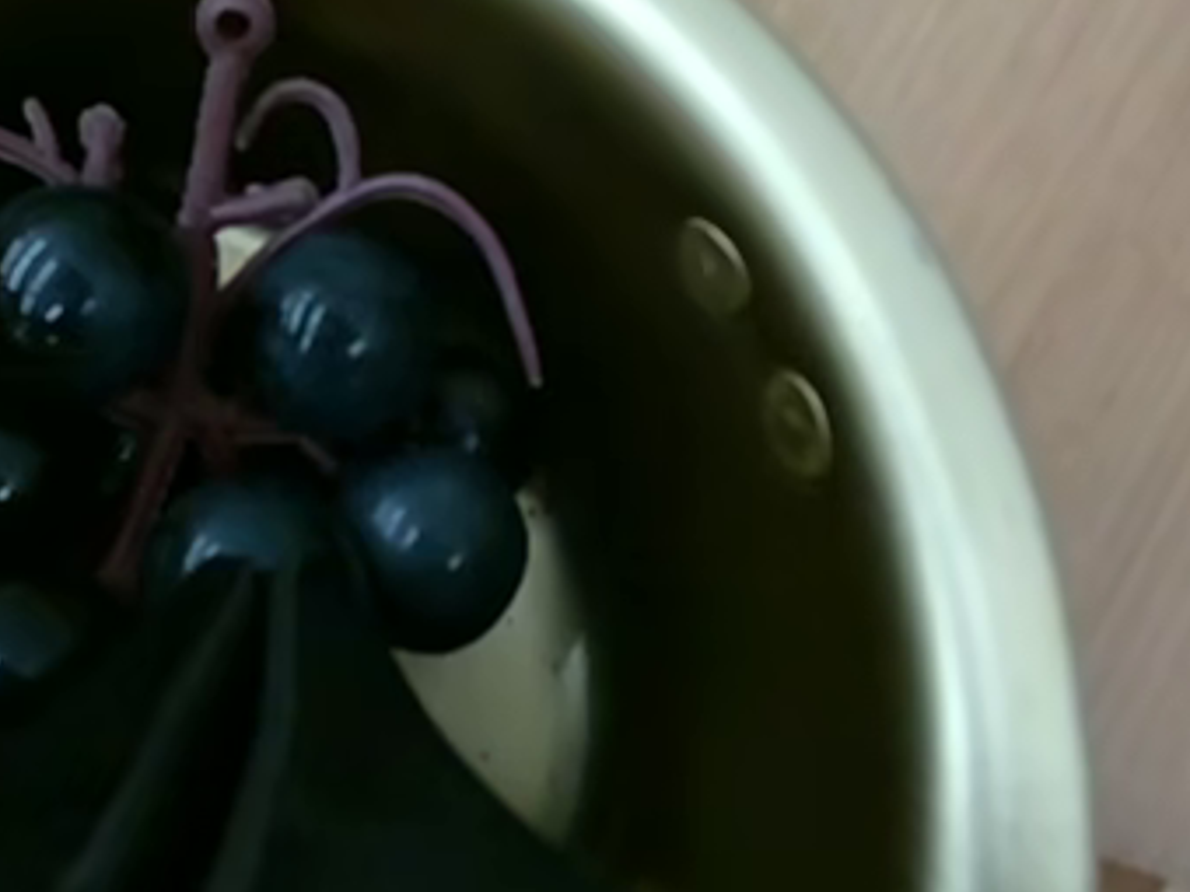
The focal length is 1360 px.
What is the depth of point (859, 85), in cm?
18.9
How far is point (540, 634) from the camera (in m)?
0.162
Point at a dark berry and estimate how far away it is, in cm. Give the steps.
Location: (85, 393)
Edge pixels: (57, 401), (99, 191)
Span in pixels = sqrt((99 - 57)**2 + (401 - 191)**2) = 214 px
Actual span ~ 2.0 cm
Depth = focal length * actual span / span in pixels = 1360 * 2.0 / 214 = 12.7 cm
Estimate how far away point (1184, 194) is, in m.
0.188
